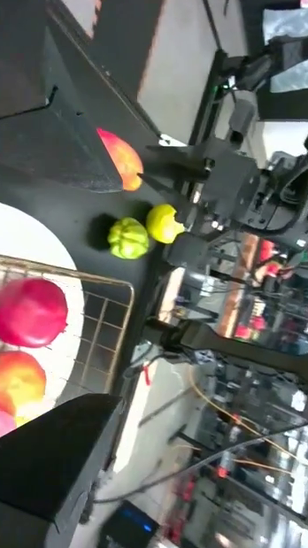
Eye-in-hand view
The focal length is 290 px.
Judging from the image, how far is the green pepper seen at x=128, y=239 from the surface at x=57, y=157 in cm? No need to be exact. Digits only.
36
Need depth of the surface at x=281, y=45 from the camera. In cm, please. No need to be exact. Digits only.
57
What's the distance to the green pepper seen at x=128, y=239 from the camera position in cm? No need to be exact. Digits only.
44
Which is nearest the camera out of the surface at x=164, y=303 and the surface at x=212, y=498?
surface at x=164, y=303
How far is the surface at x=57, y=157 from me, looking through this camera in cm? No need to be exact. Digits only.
8
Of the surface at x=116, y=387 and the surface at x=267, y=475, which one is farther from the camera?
surface at x=267, y=475
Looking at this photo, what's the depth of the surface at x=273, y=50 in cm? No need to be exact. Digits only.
58
